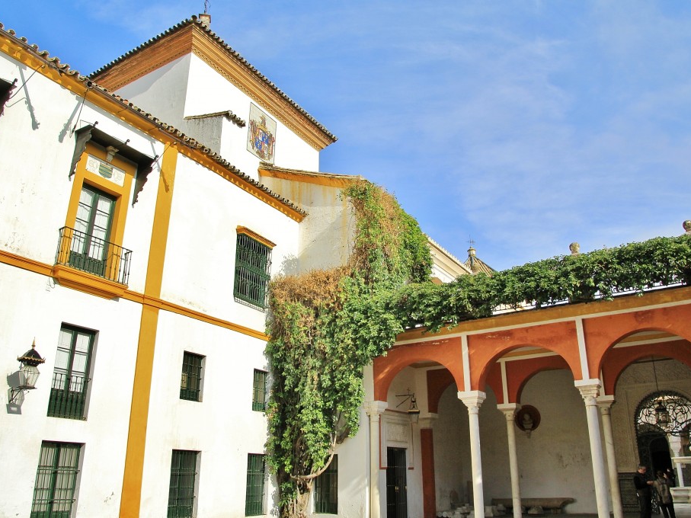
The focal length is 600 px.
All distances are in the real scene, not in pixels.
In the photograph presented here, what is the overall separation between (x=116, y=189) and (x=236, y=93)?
838 centimetres

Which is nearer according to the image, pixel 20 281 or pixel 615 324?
pixel 20 281

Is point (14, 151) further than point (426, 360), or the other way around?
point (426, 360)

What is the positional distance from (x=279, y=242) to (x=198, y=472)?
6.49 metres

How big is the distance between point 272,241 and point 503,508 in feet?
34.3

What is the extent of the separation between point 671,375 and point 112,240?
14.7 m

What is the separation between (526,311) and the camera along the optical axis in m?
13.1

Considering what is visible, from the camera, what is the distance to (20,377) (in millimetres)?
9485

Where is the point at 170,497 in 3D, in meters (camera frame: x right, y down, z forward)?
(-3.43, 4.67, 11.79)

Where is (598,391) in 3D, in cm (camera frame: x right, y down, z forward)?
(523, 275, 1226)

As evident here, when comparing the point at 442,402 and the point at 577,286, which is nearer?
the point at 577,286

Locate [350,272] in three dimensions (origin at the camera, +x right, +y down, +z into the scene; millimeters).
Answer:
(119, 342, 15337)

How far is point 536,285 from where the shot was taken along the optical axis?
1243 cm

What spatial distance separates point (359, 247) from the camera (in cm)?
1556

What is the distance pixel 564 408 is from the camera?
17.6 meters

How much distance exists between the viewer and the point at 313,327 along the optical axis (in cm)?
1489

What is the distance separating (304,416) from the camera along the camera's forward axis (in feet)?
46.0

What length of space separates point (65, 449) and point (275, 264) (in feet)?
24.1

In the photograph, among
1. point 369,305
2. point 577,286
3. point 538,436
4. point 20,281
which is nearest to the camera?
point 20,281

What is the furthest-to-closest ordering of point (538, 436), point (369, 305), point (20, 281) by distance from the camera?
point (538, 436), point (369, 305), point (20, 281)

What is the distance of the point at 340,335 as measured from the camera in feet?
47.4

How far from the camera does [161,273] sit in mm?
12521

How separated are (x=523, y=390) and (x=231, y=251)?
10047 mm
